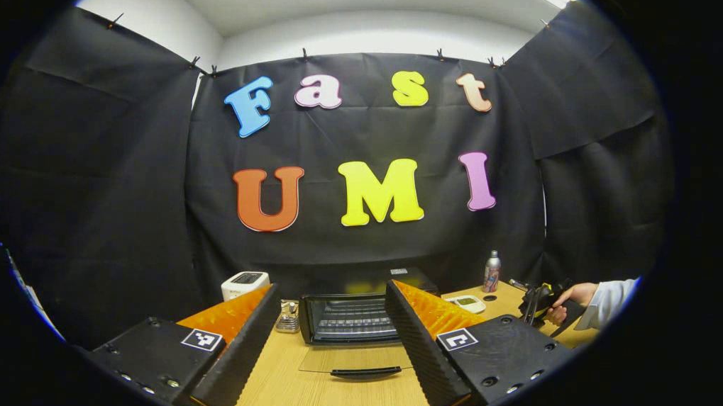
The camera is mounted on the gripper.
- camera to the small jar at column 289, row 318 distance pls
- 55.9 centimetres
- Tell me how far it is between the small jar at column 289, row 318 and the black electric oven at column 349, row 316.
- 17.5 centimetres
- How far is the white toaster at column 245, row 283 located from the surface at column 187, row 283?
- 40.7 centimetres
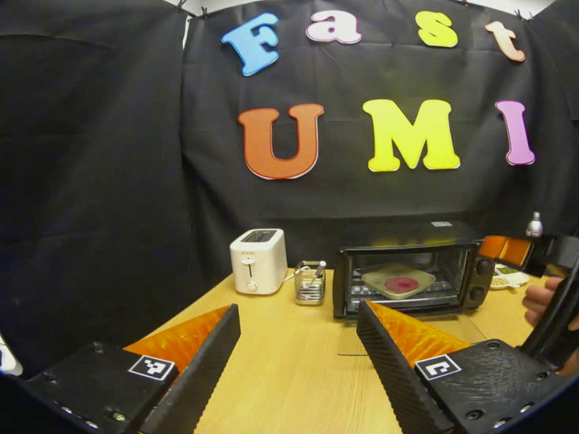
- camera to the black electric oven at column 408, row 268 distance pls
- 56.8 centimetres
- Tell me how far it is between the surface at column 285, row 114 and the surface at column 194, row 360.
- 88.8 centimetres
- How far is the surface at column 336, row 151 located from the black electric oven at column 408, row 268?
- 48.5 centimetres
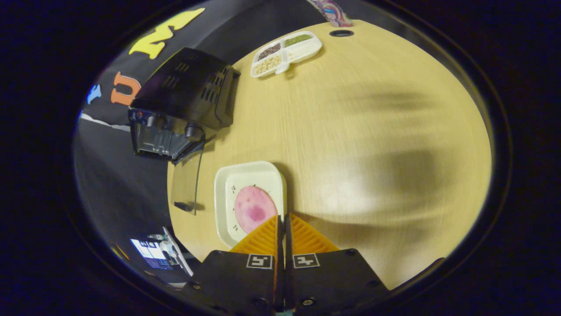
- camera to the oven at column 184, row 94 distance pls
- 17.3 centimetres
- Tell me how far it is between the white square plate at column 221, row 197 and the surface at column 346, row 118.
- 22.6 centimetres
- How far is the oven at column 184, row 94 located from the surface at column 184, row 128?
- 7.2 centimetres
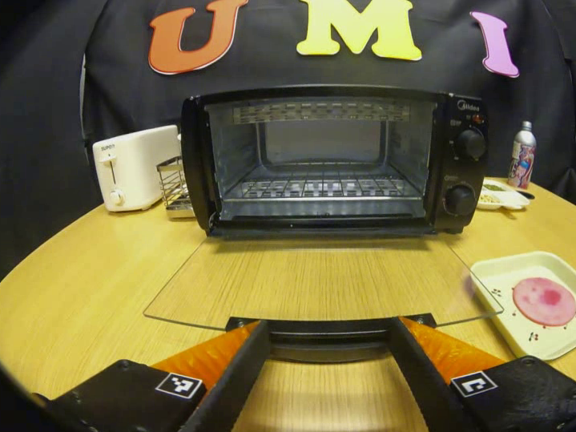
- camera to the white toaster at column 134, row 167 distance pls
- 38.5 centimetres
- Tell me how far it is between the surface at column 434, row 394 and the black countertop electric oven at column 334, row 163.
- 42.8 centimetres
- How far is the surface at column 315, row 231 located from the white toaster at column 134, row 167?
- 34.1 centimetres
